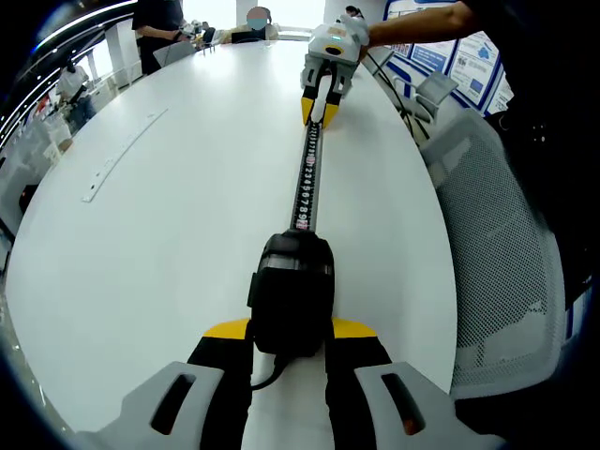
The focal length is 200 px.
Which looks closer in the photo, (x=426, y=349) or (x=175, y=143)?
(x=426, y=349)

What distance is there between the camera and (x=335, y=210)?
0.227 meters

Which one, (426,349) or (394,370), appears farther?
(426,349)

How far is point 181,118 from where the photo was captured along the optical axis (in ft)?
1.043

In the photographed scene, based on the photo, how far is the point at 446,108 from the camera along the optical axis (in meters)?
1.470

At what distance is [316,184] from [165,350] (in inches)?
9.90

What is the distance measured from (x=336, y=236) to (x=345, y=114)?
0.959 ft

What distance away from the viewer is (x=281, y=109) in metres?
0.343

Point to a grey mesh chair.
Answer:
(488, 235)

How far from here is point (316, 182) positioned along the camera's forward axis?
24.1 cm

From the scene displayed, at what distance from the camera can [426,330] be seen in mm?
166

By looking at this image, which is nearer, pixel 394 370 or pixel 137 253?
pixel 394 370

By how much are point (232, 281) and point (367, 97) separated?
0.547 meters

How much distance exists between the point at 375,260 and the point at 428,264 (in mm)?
80

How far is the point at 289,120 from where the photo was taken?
0.320 metres

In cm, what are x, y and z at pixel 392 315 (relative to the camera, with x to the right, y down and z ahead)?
(9.9, 9.0, 17.2)

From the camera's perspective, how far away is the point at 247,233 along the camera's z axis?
0.202 m

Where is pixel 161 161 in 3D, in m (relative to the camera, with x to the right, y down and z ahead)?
(-0.214, -0.106, 0.249)
